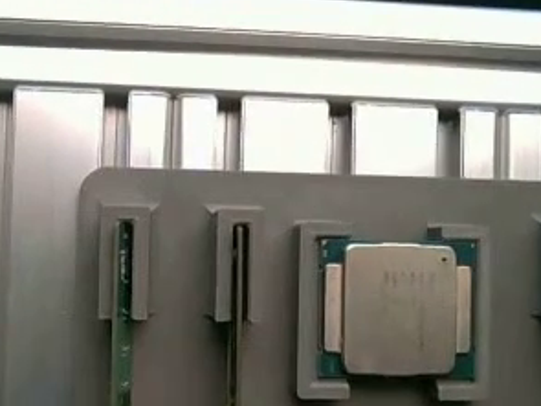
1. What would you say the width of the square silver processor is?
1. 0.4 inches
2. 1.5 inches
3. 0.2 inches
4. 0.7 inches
2. 1.5 inches
